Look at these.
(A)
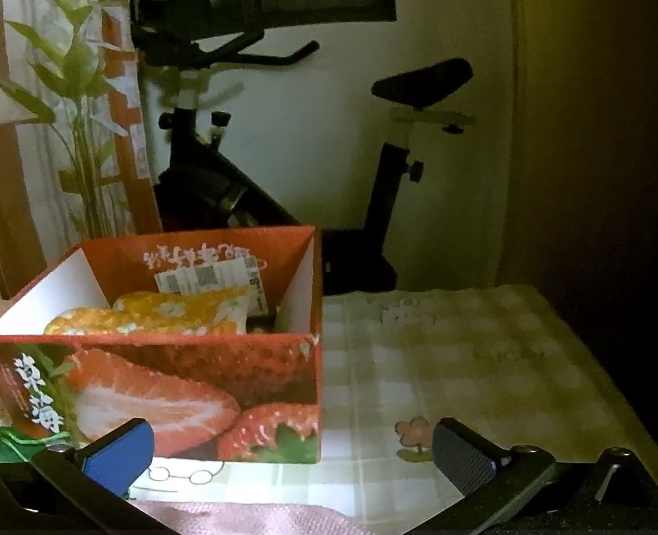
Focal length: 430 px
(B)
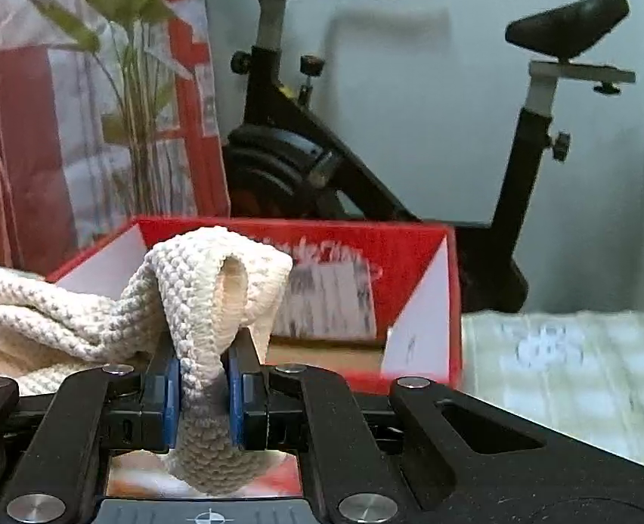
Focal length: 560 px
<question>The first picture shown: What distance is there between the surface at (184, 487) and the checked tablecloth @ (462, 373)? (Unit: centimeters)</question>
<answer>Looks like 30.0cm.</answer>
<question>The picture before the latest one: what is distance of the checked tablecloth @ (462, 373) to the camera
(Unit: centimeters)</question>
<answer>It's 43.2cm away.</answer>
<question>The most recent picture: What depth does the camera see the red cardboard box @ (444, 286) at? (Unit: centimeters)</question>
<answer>40.7cm from the camera.</answer>
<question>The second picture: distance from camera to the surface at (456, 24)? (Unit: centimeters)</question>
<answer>121.1cm or so.</answer>
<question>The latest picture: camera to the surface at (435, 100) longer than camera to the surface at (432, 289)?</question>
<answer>Yep.</answer>
